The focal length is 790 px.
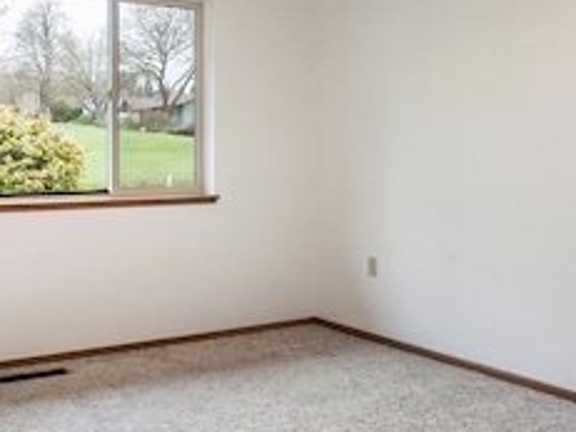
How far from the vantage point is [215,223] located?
15.5 ft

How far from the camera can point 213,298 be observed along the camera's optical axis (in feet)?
15.6

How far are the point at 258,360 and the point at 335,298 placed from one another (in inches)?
37.1

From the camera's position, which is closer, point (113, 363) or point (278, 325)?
point (113, 363)

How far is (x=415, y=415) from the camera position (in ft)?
11.5

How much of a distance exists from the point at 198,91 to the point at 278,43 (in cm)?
62

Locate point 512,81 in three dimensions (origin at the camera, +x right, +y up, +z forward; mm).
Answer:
(1080, 667, 3912)

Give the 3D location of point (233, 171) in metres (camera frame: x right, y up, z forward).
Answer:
(-0.35, 0.28, 4.79)

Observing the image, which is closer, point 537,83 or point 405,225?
point 537,83

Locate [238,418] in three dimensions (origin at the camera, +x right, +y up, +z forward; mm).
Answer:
(-221, -834, 3391)

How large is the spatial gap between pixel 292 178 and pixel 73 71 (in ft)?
5.10

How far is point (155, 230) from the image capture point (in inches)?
177

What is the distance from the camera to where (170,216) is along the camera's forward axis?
4551 mm

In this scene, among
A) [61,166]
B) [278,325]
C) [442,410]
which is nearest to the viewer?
[442,410]

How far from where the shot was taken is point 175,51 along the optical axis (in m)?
4.67

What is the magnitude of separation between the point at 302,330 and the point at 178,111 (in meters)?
1.55

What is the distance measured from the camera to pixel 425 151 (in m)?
4.39

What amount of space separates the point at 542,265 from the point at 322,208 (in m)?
1.60

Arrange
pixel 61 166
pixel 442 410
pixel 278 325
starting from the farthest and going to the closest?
pixel 278 325, pixel 61 166, pixel 442 410

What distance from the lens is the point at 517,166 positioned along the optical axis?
393 cm

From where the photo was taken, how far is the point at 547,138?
3786 millimetres

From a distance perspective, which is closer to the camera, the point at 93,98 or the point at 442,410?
the point at 442,410

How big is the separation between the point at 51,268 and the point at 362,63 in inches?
85.2
